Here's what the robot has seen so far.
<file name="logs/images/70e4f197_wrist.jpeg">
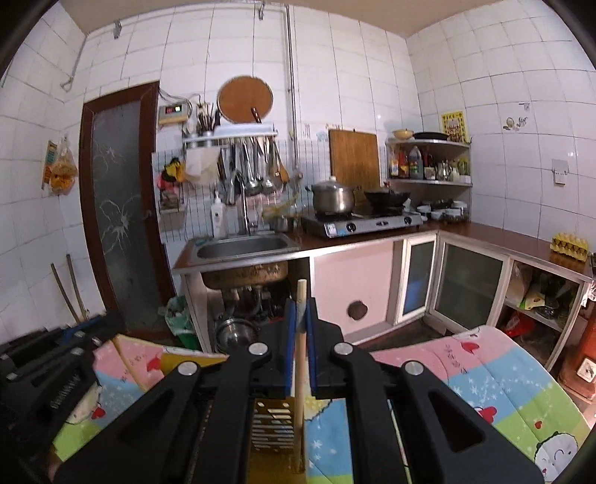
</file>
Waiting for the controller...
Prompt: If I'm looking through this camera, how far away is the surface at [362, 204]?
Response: ~4.9 feet

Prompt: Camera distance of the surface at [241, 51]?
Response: ~3.8 feet

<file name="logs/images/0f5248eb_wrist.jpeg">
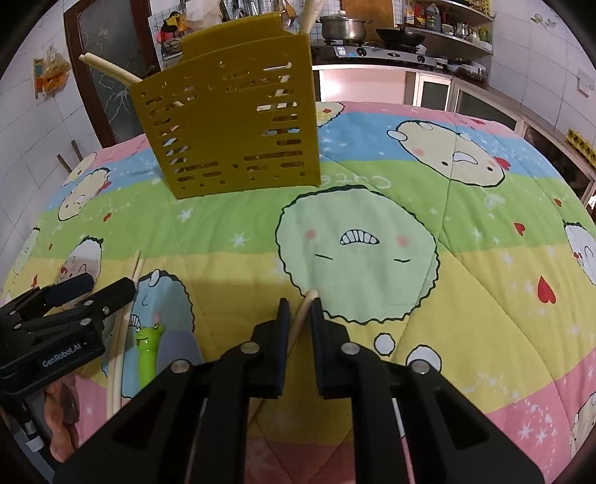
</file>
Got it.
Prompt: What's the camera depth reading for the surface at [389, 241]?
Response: ~0.5 feet

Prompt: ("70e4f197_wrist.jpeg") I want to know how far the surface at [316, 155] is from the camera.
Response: ~5.0 feet

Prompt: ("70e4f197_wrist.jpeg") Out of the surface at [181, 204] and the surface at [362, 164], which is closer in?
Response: The surface at [181, 204]

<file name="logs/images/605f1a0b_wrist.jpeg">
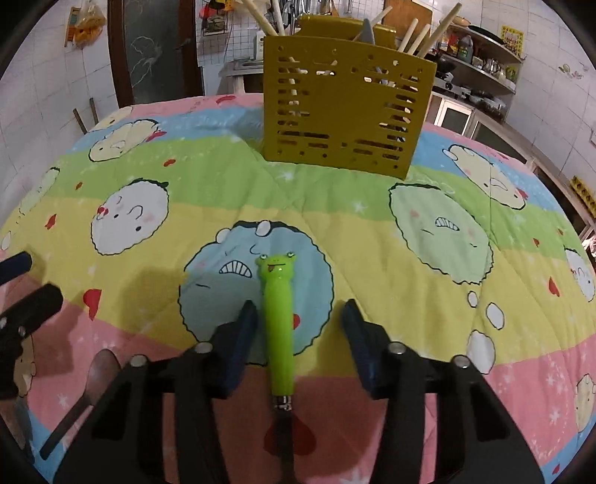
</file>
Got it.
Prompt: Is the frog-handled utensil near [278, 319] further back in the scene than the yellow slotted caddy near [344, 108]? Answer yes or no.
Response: No

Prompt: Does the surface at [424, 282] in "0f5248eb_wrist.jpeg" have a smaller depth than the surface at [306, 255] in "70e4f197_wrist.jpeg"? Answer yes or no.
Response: Yes

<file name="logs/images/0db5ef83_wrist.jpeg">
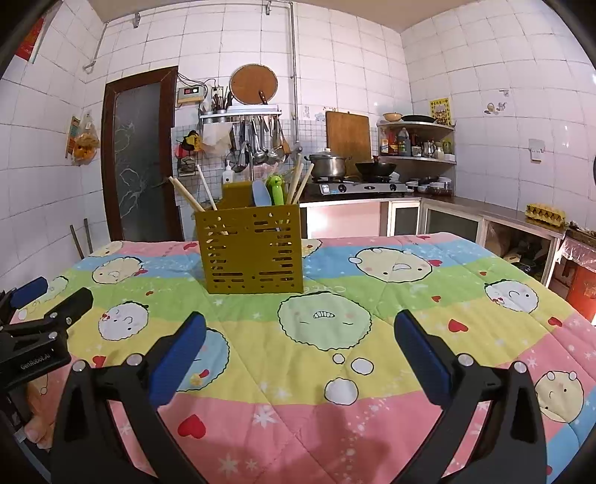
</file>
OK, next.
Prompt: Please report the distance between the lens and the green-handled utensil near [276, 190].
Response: ~1.2 feet

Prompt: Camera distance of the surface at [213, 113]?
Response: ~4.3 feet

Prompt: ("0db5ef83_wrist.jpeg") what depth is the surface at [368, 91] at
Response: ~5.7 feet

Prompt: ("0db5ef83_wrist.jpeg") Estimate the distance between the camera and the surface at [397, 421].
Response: ~0.4 feet

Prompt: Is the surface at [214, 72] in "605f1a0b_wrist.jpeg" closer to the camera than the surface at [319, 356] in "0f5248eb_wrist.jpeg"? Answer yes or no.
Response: No

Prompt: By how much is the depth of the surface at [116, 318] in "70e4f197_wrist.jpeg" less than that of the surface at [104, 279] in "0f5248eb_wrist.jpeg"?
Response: 0.1 feet

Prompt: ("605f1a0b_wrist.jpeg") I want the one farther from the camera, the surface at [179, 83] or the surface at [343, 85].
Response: The surface at [179, 83]

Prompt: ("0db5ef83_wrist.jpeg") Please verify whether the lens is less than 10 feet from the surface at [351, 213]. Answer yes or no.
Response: Yes

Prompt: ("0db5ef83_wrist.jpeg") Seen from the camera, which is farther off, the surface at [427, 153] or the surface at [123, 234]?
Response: The surface at [427, 153]

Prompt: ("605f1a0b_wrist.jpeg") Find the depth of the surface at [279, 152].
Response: ~0.7 feet

